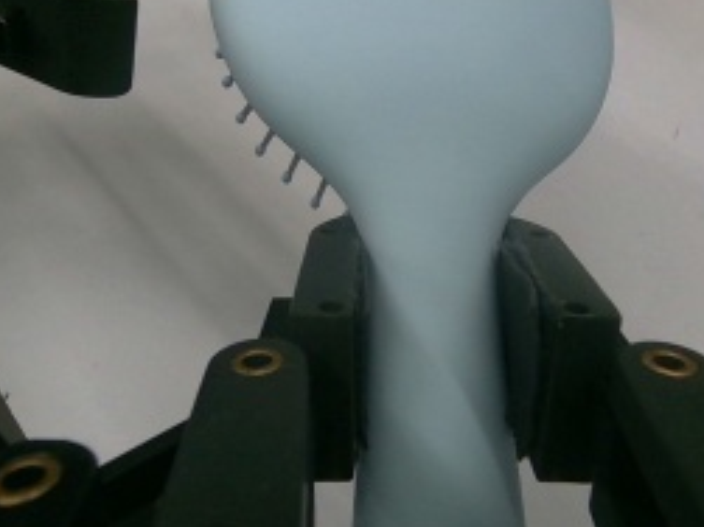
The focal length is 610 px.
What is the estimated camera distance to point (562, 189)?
0.723ft

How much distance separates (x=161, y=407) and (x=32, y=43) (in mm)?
118

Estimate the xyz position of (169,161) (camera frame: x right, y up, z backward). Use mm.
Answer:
(-76, 43, -260)

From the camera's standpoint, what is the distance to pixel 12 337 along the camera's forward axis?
0.22 m

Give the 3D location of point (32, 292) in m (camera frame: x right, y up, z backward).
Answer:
(-0.118, -0.011, -0.231)

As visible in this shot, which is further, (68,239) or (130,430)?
(68,239)

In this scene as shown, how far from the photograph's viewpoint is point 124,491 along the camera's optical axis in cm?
6.6

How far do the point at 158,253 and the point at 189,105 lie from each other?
82 mm

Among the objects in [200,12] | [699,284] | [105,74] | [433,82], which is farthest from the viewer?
[200,12]

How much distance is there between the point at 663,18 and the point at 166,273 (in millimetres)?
242

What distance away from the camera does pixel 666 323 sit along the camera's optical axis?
0.607ft

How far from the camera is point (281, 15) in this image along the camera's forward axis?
3.03 inches

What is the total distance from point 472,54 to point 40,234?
0.22m

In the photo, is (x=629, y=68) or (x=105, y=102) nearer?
(x=629, y=68)

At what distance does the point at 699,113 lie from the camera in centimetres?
23.1

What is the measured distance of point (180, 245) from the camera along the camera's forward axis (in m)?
0.23

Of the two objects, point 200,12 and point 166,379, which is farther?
point 200,12

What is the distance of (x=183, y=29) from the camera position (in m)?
0.31

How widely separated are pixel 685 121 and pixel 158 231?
20.9 cm

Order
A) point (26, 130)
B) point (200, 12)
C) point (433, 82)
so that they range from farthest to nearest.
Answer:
point (200, 12) > point (26, 130) > point (433, 82)

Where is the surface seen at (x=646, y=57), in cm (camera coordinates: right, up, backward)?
(12.7, 8.9, -25.3)

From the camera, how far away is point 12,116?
11.58 inches

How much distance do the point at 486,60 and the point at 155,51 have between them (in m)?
0.27
